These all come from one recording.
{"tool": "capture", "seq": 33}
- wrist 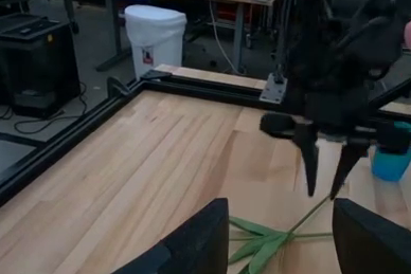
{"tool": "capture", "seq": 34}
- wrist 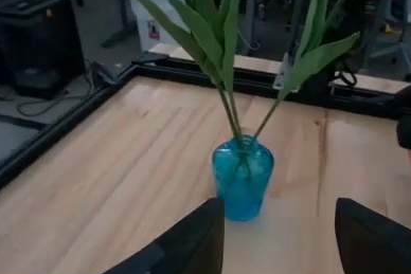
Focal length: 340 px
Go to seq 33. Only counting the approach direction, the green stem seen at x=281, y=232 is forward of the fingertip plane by 31.1cm.
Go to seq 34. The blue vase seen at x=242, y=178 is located 26.5cm from the end effector's fingertips.
